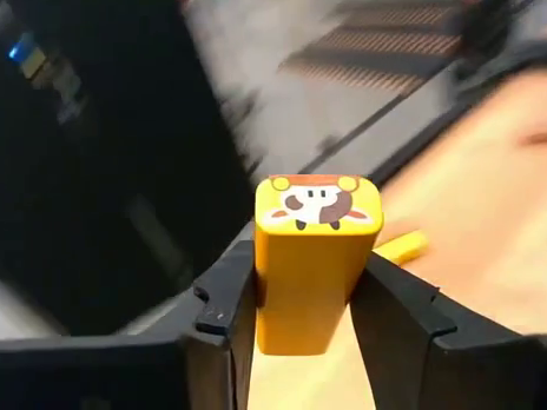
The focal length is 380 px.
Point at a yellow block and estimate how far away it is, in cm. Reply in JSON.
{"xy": [307, 279], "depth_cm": 8.8}
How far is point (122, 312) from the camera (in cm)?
144.8
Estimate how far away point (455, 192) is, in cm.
45.8
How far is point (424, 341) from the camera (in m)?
0.064
